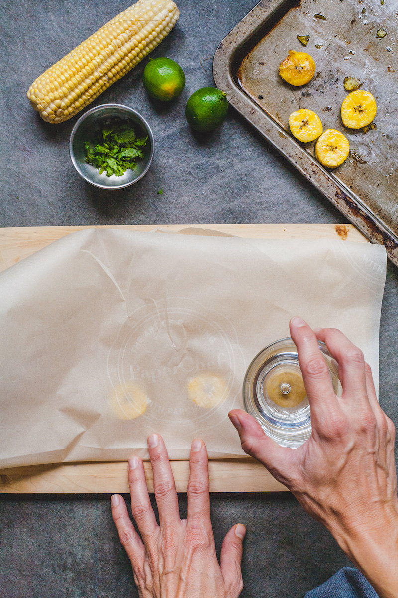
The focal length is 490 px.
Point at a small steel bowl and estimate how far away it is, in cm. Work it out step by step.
Location: (90, 130)
Edge pixels: (94, 107), (124, 186)
Size in pixels = √((124 − 94)² + (186 − 107)²) = 85 px
True size ≈ 7.3 cm
Depth = focal length × true size / size in pixels = 490 × 7.3 / 85 = 42.1 cm
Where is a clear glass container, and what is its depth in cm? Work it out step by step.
Location: (282, 392)
Edge pixels: (282, 338), (282, 445)
Size in pixels = 445 − 338 = 107 px
True size ≈ 8.4 cm
Depth = focal length × true size / size in pixels = 490 × 8.4 / 107 = 38.5 cm
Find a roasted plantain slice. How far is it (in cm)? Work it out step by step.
Location: (332, 148)
Edge pixels: (329, 167), (335, 128)
Size in pixels = √((335 − 329)² + (167 − 128)²) = 39 px
True size ≈ 3.5 cm
Depth = focal length × true size / size in pixels = 490 × 3.5 / 39 = 44.0 cm
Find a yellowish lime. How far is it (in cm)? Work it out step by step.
Location: (163, 78)
Edge pixels: (150, 60), (176, 96)
Size in pixels = √((176 − 150)² + (96 − 60)²) = 44 px
True size ≈ 3.8 cm
Depth = focal length × true size / size in pixels = 490 × 3.8 / 44 = 42.3 cm
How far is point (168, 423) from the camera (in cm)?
39.9
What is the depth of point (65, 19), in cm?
44.5
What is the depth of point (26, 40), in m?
0.45
